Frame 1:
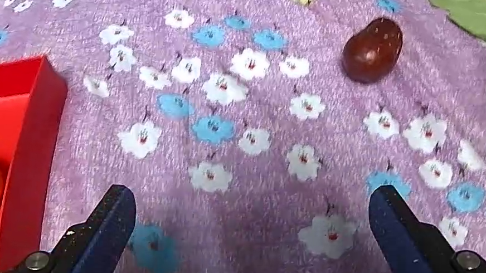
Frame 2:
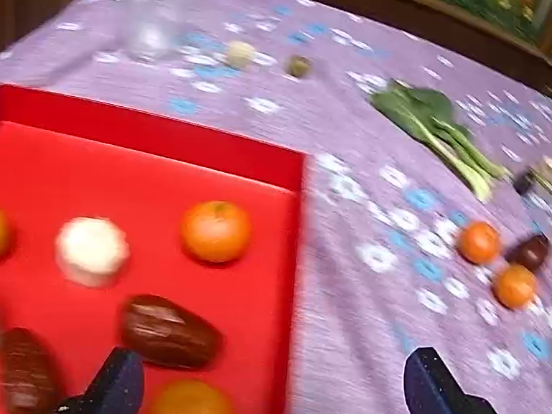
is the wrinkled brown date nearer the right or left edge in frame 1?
right
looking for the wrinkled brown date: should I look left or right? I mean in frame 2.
left
